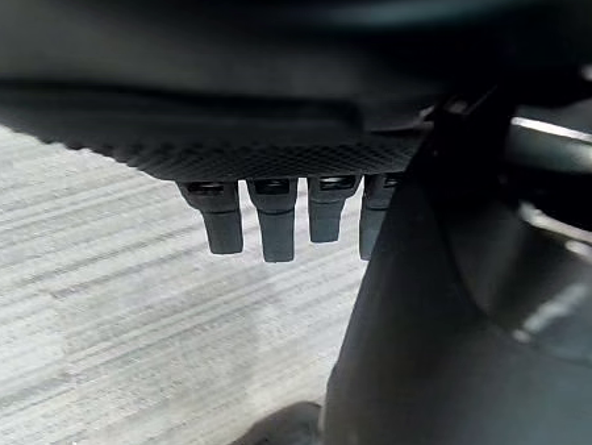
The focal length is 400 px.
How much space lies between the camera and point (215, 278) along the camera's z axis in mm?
528

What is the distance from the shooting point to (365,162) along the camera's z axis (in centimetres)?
8.4

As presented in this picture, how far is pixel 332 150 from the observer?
78 mm

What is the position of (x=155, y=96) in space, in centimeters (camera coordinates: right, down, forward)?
(-2.2, -2.0, 6.2)

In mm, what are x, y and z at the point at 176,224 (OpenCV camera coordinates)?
(-158, 2, 534)

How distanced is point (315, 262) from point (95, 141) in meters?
0.491

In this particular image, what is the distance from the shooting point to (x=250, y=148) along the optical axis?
0.077 m

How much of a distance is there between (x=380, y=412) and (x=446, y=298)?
3.0 centimetres

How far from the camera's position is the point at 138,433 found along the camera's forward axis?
1.576 ft

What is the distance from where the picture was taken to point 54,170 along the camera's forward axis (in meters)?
0.525

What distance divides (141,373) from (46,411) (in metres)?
0.107

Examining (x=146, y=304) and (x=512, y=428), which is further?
(x=146, y=304)

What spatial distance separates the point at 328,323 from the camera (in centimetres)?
54.1

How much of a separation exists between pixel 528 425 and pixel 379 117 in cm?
5.5

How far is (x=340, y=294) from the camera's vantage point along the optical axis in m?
0.551

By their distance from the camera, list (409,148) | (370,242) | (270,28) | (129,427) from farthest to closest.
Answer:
1. (129,427)
2. (370,242)
3. (409,148)
4. (270,28)

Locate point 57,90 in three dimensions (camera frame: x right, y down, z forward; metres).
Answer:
(-0.036, -0.020, 0.061)

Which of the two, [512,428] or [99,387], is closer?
[512,428]

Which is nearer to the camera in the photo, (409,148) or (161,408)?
(409,148)

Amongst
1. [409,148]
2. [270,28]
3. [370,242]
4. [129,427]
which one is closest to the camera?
[270,28]

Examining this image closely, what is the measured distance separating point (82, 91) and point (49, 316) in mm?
520

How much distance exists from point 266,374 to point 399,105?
50.3 centimetres

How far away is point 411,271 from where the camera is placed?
7.1 centimetres
